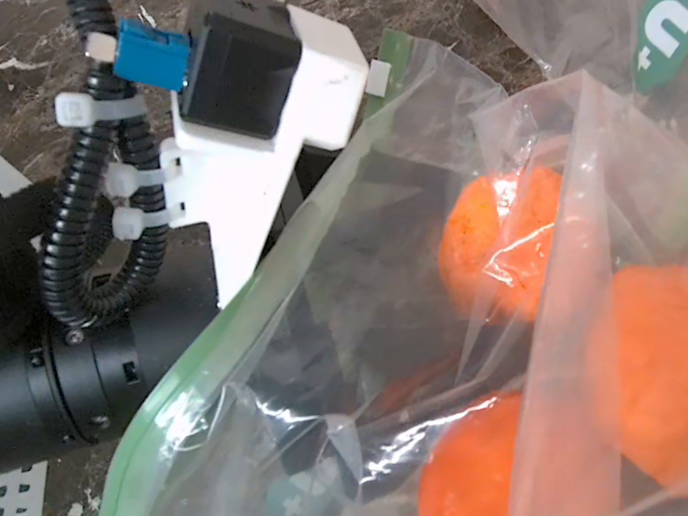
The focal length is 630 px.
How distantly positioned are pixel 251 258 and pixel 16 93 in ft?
1.257

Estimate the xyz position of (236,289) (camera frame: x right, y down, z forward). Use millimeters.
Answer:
(-31, 9, 222)

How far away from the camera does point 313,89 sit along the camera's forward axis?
0.190 meters

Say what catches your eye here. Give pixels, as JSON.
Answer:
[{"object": "oranges", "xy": [684, 370]}]

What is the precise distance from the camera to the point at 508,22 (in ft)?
1.018

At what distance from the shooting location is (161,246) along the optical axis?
222mm

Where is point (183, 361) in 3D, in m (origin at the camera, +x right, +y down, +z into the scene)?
(-0.042, 0.027, 0.199)

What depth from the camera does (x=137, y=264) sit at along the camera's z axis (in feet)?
0.731

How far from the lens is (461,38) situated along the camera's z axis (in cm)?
33.9

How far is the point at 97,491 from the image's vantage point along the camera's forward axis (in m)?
0.377

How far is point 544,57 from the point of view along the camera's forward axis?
0.300 metres

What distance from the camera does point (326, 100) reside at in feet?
0.630
